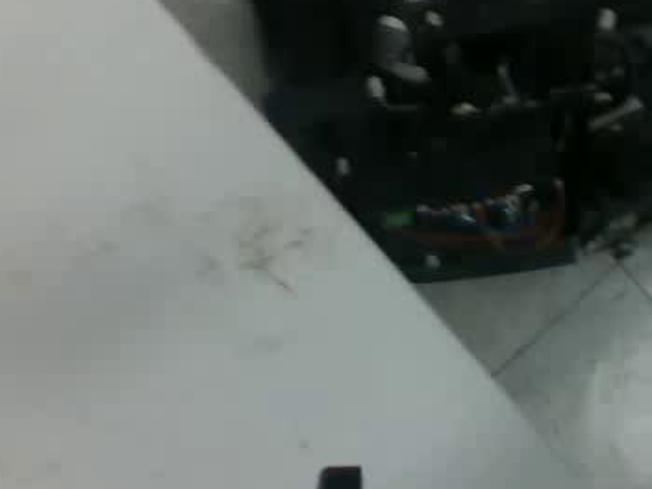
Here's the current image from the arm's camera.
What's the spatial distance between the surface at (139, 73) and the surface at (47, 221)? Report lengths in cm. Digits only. 6.4
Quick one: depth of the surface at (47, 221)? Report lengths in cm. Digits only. 42.4
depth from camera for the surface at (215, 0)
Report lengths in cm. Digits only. 117.0
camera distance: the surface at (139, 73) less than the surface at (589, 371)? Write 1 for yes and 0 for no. 1
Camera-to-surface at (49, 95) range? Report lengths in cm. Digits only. 42.5
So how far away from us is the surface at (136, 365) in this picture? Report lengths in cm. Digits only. 42.4
